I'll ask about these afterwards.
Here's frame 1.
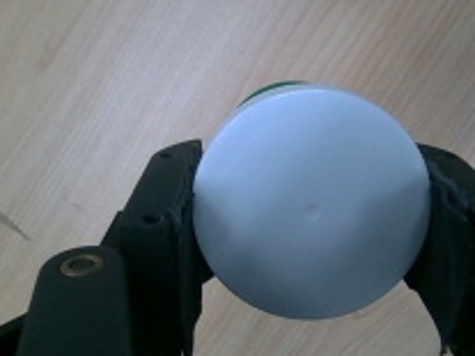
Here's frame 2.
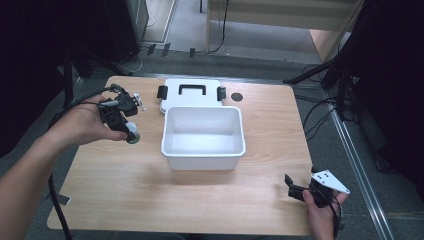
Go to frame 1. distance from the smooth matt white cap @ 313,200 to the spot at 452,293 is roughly 0.028 m
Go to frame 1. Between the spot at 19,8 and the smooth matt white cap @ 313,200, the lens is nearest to the smooth matt white cap @ 313,200.
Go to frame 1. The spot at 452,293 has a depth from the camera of 0.079 m.
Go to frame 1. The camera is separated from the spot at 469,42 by 0.240 m.
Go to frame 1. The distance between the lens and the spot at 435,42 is 0.242 m.
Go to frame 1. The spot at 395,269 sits 0.091 m from the camera.
